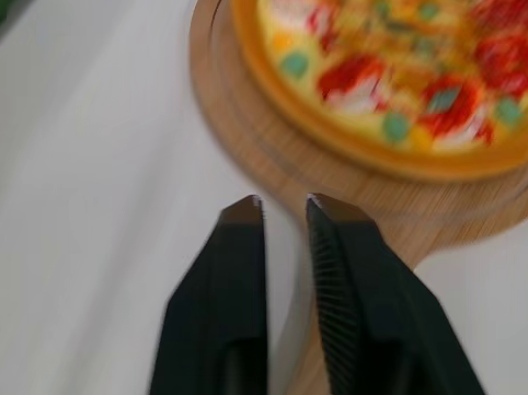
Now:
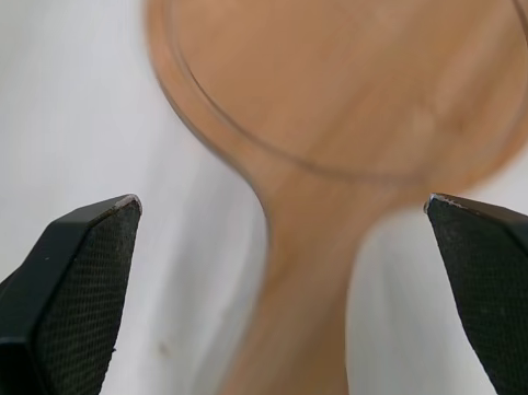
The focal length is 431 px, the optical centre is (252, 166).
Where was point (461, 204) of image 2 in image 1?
on the gripper
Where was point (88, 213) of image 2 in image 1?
on the gripper
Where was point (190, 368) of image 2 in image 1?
out of view
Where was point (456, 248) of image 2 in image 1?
on the gripper
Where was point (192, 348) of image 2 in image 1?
out of view
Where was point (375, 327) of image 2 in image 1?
out of view
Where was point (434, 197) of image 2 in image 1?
on the gripper
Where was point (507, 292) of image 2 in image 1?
on the gripper
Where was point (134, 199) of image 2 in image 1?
on the gripper
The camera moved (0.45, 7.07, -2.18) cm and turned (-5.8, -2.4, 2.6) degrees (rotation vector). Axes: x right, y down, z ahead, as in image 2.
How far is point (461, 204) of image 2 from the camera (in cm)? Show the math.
Same point in image 1: it moves with the camera, so can't triangulate
Estimated depth ≈ 9.1 cm
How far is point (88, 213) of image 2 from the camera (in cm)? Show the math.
Same point in image 1: it moves with the camera, so can't triangulate
Estimated depth ≈ 8.3 cm
